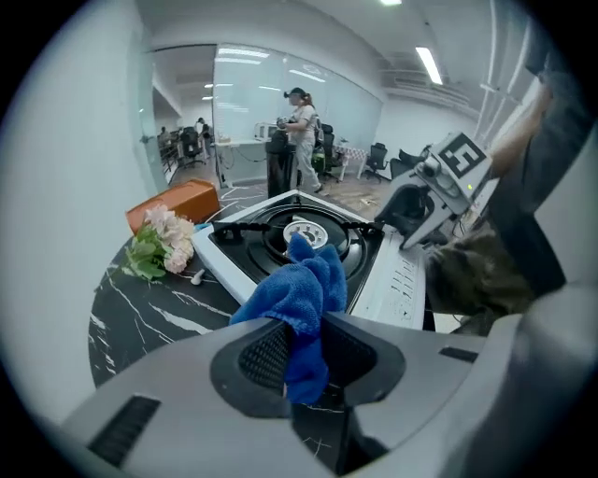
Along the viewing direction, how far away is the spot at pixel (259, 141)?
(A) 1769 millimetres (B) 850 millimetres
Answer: A
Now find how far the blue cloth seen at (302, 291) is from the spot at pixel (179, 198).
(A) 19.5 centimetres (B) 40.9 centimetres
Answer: B
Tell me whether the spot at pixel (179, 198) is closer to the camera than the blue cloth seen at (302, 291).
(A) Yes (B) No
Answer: B
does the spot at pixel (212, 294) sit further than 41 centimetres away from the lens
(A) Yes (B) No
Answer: B
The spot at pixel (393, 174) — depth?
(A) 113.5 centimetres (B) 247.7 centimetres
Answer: A
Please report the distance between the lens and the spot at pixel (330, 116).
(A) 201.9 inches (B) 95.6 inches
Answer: B
